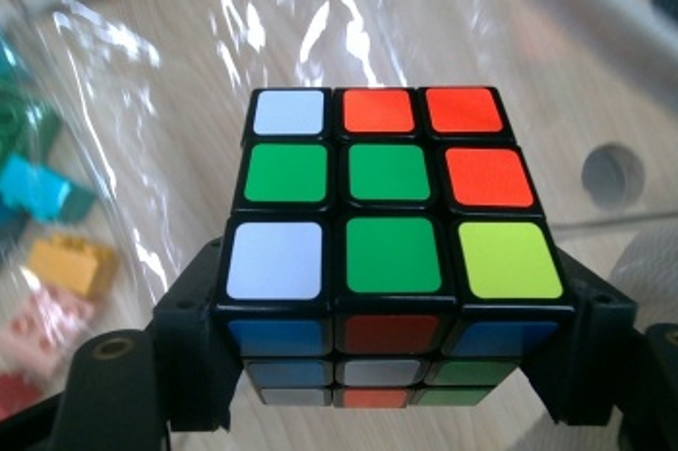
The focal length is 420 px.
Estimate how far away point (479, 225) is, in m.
0.08
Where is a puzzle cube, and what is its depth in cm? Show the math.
Pixel: (392, 289)
Endpoints: (222, 250), (552, 246)
Apparent span = sqrt((552 - 222)**2 + (250 - 246)**2) = 330 px
Physical span ~ 5.8 cm
Depth = focal length * physical span / apparent span = 420 * 5.8 / 330 = 7.4 cm
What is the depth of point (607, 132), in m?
0.29
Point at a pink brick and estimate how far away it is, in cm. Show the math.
Pixel: (41, 335)
Endpoints: (20, 362), (71, 294)
Apparent span = sqrt((71 - 20)**2 + (362 - 294)**2) = 85 px
Physical span ~ 4.3 cm
Depth = focal length * physical span / apparent span = 420 * 4.3 / 85 = 21.2 cm
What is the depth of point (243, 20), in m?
0.26
